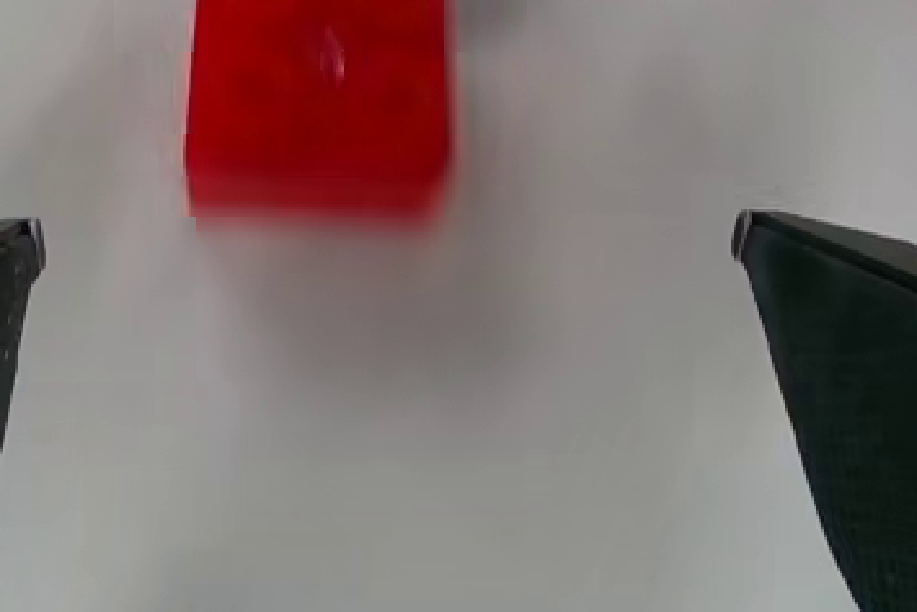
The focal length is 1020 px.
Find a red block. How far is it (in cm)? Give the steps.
Pixel: (319, 65)
Endpoints: (192, 80), (448, 80)
Apparent size = 448 - 192 = 256 px
Real size ≈ 3.3 cm
Depth = focal length * real size / apparent size = 1020 * 3.3 / 256 = 13.1 cm
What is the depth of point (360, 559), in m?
0.13
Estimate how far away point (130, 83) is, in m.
0.15
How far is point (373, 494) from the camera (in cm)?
13.2
